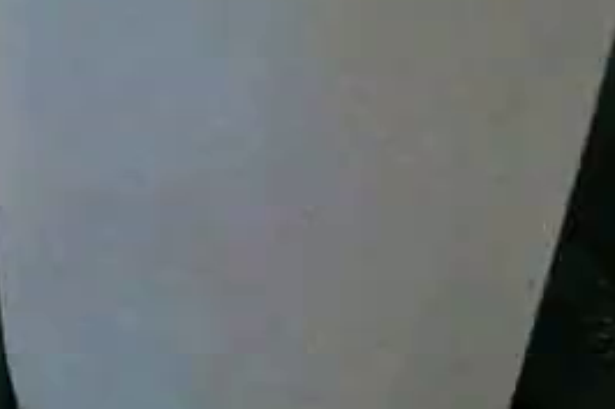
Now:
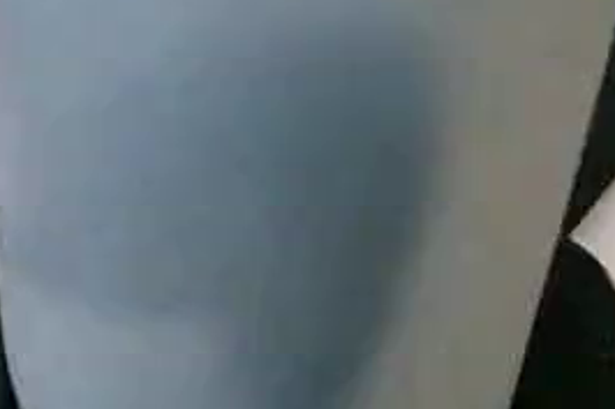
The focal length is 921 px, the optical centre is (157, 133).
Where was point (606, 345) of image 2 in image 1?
on the gripper
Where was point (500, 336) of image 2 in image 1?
on the gripper
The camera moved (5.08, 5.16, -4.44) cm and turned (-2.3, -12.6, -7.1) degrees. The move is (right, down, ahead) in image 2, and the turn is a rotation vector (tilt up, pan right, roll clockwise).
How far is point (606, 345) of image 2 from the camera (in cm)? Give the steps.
In image 1: it moves with the camera, so can't triangulate
Estimated depth: about 7.1 cm
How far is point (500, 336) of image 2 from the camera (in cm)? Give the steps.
In image 1: it moves with the camera, so can't triangulate
Estimated depth: about 6.3 cm
